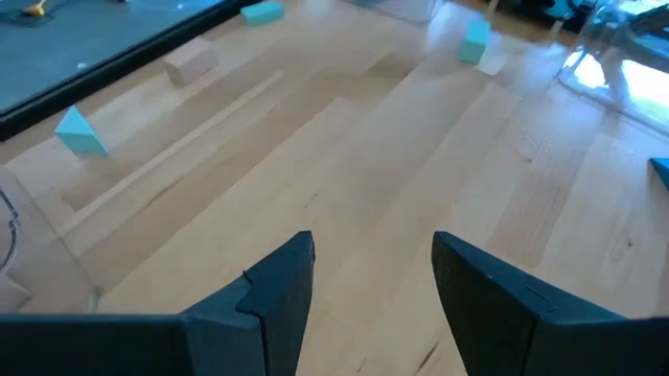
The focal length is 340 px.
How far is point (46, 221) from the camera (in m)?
0.318
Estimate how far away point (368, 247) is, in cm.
31.8
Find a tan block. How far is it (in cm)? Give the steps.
Pixel: (191, 59)
Opposite edges: (168, 75), (211, 49)
Size in the image = sqrt((211 - 168)^2 + (75 - 49)^2) = 50 px
True size ≈ 6.5 cm
Distance = focal length * true size / size in the image = 340 * 6.5 / 50 = 44.2 cm
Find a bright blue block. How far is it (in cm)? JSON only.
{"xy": [473, 48], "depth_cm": 47.8}
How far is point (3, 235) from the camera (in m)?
0.308
